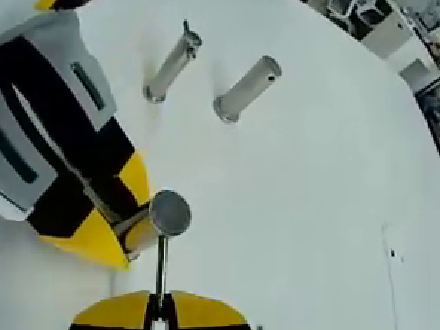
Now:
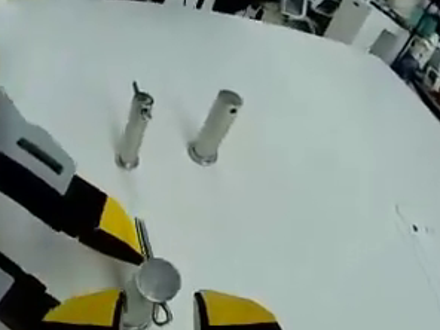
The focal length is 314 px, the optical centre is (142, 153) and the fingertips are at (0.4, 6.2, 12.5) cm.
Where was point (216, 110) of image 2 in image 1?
[254, 73]
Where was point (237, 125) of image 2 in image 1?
[266, 95]
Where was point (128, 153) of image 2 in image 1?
[158, 87]
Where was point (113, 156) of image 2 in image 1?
[142, 84]
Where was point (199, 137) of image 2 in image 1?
[229, 93]
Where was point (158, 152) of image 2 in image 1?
[185, 95]
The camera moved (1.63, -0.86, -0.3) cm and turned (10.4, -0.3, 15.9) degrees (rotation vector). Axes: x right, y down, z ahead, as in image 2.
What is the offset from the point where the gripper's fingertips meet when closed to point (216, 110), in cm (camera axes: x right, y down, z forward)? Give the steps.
Same point in image 1: (254, 73)
Lens distortion: too large to triangulate
Depth by eye ≈ 23.3 cm
Right of the camera ≈ 5.6 cm
Down from the camera ≈ -3.3 cm
Offset = (right, down, depth) - fingertips = (5.6, -3.3, 23.3) - (0.4, 6.2, 12.5) = (5.2, -9.5, 10.8) cm
Between the fingers? no
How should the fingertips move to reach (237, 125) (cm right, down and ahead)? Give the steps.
Same point in image 1: (266, 95)
Lens distortion: too large to triangulate
Depth by eye ≈ 31.3 cm
Right of the camera ≈ 9.7 cm
Down from the camera ≈ -2.9 cm
Offset = (right, down, depth) - fingertips = (9.7, -2.9, 31.3) - (0.4, 6.2, 12.5) = (9.3, -9.1, 18.8) cm
Between the fingers? no
